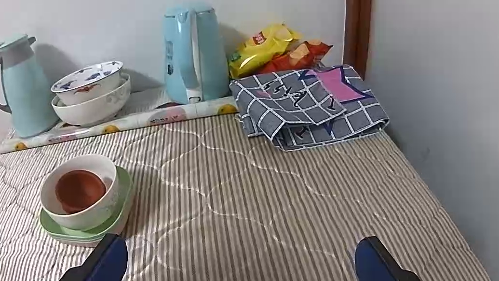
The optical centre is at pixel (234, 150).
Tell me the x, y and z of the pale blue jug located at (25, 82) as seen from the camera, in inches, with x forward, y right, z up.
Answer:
20.9, -19.6, 6.6
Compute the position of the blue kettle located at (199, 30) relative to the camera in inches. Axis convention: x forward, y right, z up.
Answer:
21.5, -3.3, 9.7
